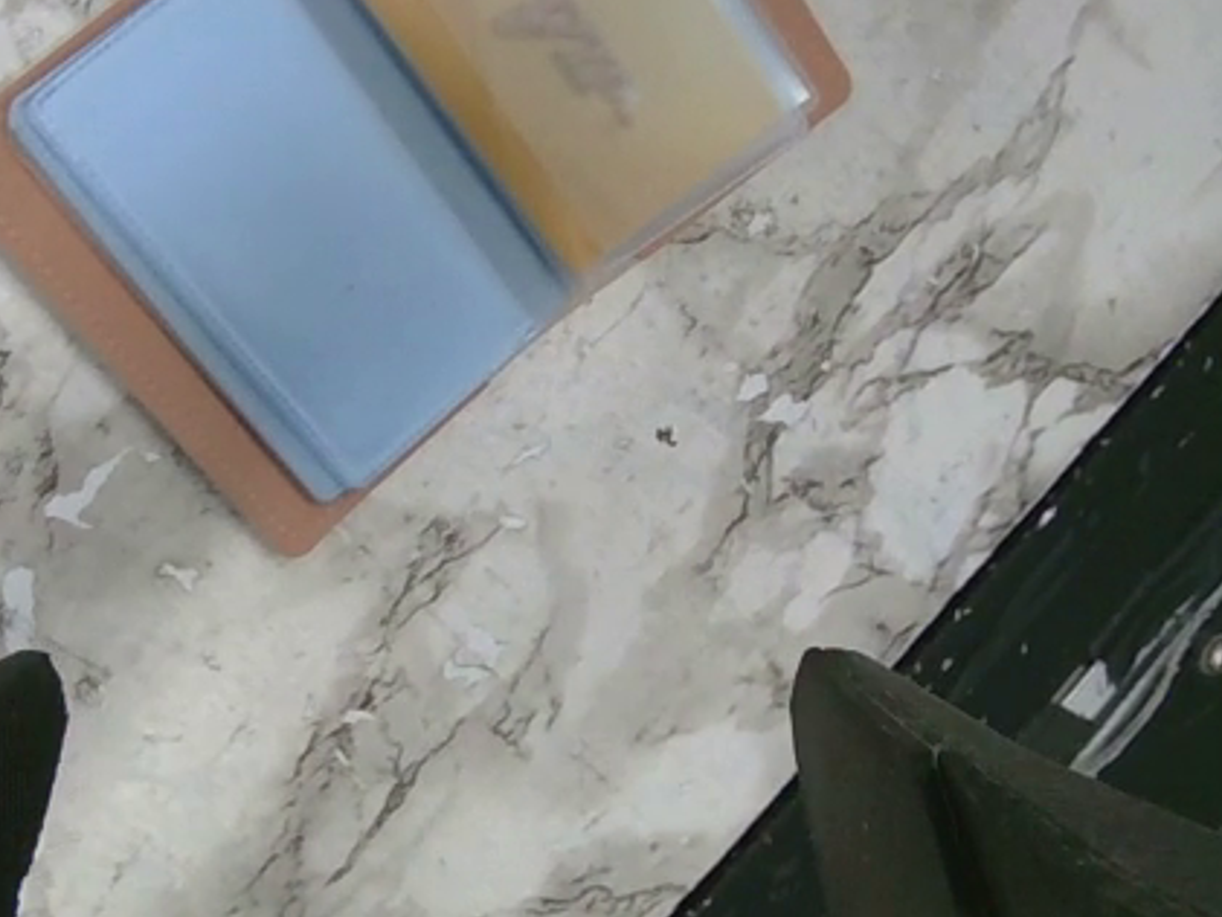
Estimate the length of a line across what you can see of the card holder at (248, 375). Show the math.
Real size ~ 9.8 cm
Opposite edges: (120, 0), (448, 410)
Size in pixels = sqrt((448 - 120)**2 + (410 - 0)**2) = 525 px
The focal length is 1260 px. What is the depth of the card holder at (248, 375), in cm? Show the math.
Distance from the camera = focal length * real size / size in pixels = 1260 * 9.8 / 525 = 23.5 cm
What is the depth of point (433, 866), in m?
0.29
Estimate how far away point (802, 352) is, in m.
0.30
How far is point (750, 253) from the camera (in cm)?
29.2
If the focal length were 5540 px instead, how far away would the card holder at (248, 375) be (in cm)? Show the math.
Distance from the camera = focal length * real size / size in pixels = 5540 * 9.8 / 525 = 103.4 cm
